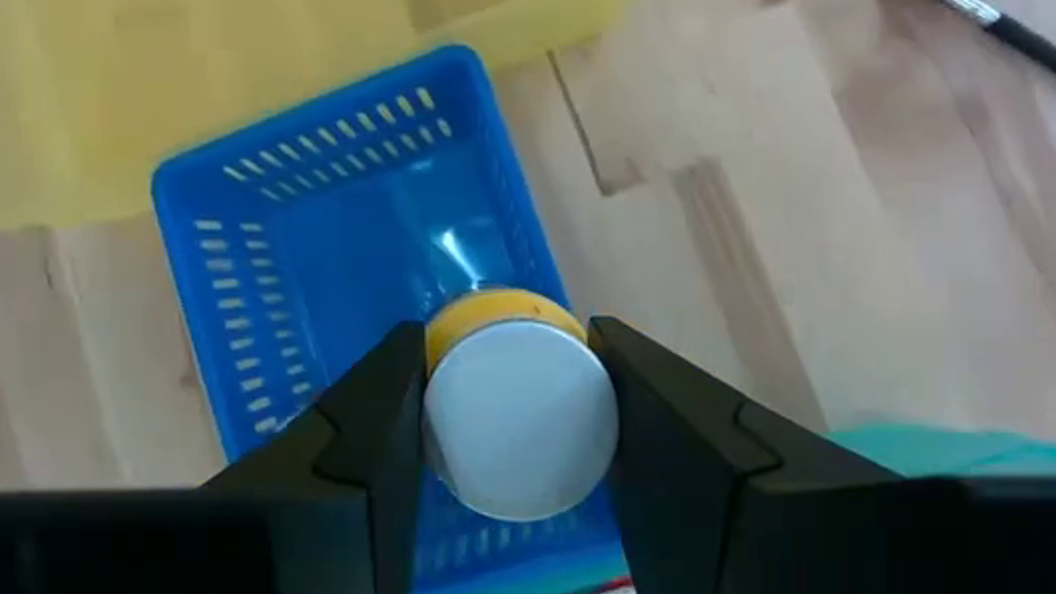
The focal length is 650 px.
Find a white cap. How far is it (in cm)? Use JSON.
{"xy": [523, 399], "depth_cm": 8.8}
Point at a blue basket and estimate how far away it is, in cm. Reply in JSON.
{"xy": [345, 216], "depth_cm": 25.4}
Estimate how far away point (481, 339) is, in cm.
8.8
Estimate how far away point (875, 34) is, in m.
0.228
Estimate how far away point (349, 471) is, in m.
0.061
